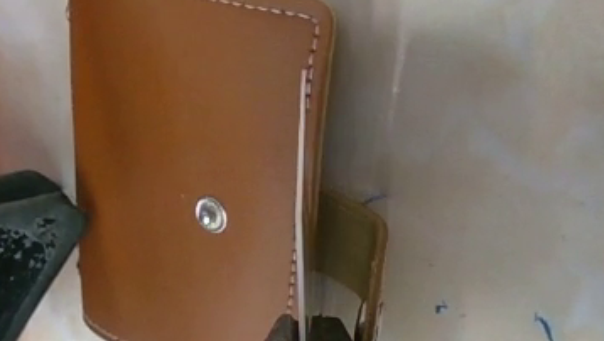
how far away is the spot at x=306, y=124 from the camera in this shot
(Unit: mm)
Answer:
150 mm.
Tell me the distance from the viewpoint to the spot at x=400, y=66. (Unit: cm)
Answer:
15.1 cm.
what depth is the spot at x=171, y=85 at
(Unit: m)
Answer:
0.168 m.
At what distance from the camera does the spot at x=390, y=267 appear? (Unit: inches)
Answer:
6.5 in.
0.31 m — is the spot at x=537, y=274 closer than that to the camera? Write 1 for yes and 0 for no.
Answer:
1
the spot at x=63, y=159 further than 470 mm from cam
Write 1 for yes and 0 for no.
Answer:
0
